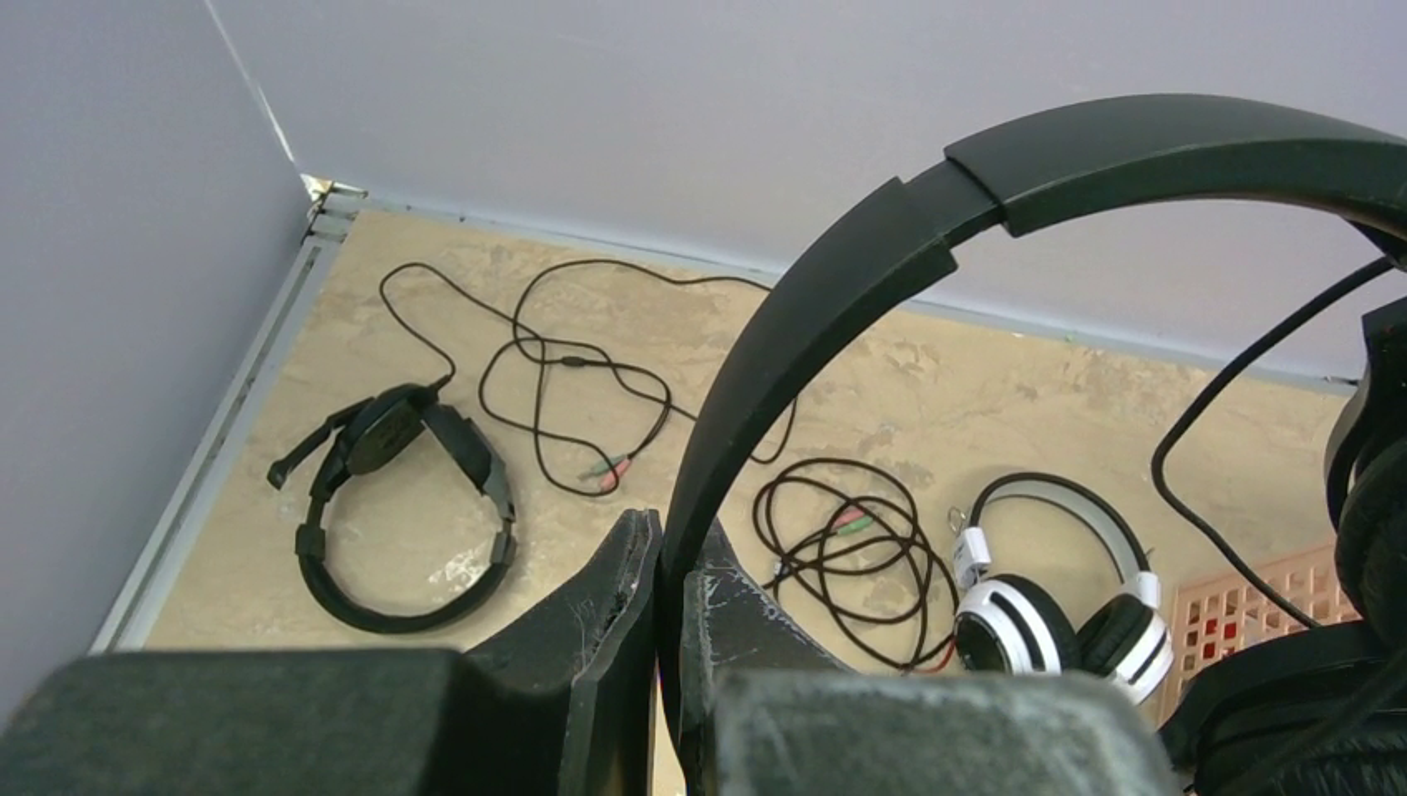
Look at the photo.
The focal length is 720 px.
The width across the headphones at (384,422) works out to 16.2 cm.
The estimated depth of the headphones at (384,422) from the camera is 55.2 cm.
The distance from the round padded earcup at (1057,622) to the headphones at (384,422) is 52.7 cm.
